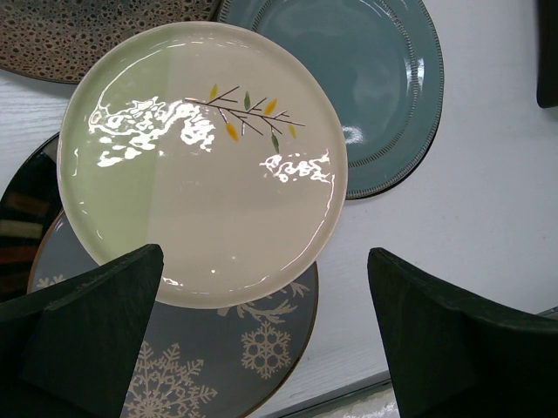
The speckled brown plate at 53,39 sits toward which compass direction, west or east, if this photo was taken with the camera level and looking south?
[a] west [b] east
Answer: [b] east
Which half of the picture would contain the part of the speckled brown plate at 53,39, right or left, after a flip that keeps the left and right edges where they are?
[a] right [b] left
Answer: [b] left
